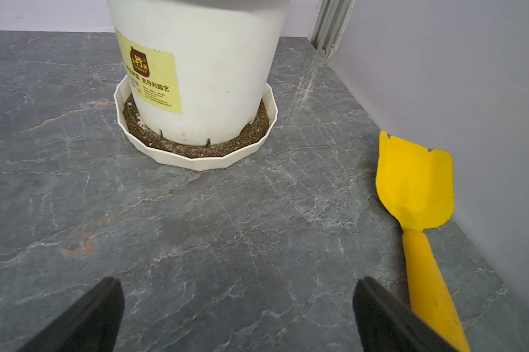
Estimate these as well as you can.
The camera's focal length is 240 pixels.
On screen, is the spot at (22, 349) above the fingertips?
nope

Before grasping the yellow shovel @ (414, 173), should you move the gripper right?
yep

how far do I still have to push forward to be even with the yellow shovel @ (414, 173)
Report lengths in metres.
0.142 metres

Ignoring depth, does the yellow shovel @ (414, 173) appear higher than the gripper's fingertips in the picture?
yep

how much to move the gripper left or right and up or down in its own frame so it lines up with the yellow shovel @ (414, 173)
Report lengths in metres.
0.171 metres to the right, then 0.033 metres down

